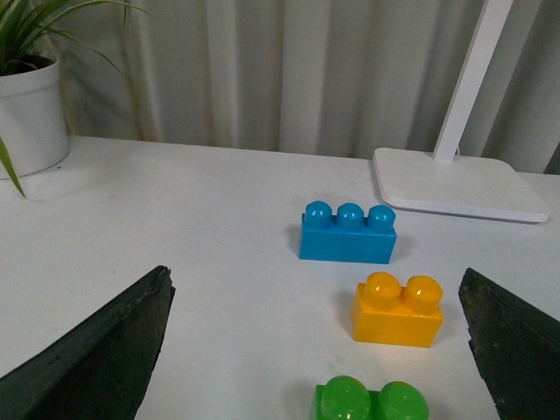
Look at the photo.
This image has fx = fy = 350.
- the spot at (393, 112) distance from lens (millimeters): 594
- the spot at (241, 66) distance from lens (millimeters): 572
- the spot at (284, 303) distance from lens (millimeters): 322
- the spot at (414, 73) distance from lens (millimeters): 551
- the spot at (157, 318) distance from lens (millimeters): 89
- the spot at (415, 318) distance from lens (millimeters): 268
